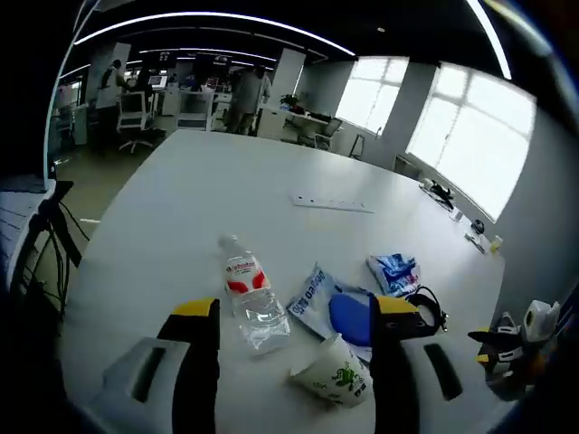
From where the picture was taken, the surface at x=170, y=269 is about 23.2 cm away.
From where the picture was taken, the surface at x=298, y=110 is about 315.4 cm away.
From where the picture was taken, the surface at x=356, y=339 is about 21.7 cm away.
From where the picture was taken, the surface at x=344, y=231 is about 45.1 cm away.
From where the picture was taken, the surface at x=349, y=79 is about 373.3 cm away.
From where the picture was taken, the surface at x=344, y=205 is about 56.3 cm away.
